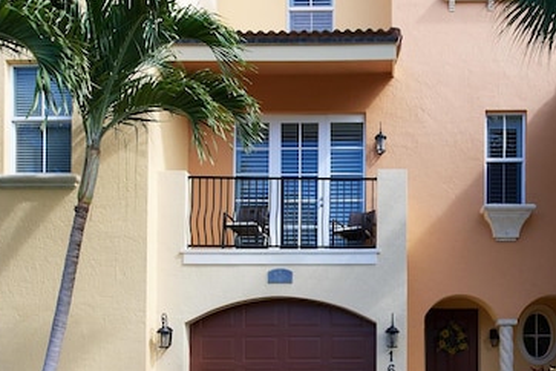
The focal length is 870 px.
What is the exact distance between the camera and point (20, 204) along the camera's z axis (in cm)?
1295

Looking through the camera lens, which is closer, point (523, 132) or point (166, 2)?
point (166, 2)

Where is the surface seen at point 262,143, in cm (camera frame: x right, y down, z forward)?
(-26, -73, 1494)

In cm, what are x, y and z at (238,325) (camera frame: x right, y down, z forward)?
(-60, 215, 1351)

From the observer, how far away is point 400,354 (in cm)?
1296

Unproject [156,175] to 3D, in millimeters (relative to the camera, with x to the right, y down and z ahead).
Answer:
(-1792, -153, 13095)

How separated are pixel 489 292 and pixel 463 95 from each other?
3338mm

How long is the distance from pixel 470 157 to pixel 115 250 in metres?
6.04

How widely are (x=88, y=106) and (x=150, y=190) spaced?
96.8 inches

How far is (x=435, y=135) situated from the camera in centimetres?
1461

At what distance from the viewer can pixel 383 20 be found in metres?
15.9

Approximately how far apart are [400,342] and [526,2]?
5.97 m

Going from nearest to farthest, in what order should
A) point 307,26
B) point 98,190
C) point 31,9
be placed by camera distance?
point 31,9 < point 98,190 < point 307,26

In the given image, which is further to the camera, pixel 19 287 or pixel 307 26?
pixel 307 26

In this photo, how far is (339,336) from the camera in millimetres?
13369

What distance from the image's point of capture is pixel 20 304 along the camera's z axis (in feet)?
42.6

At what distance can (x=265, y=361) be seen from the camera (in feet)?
44.1

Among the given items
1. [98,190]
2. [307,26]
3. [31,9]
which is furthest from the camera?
[307,26]

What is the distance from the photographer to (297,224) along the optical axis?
1451 centimetres

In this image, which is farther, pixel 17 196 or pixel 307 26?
pixel 307 26

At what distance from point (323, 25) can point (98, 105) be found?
6.59 meters

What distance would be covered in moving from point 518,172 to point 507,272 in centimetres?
171

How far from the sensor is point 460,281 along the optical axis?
14.3 meters
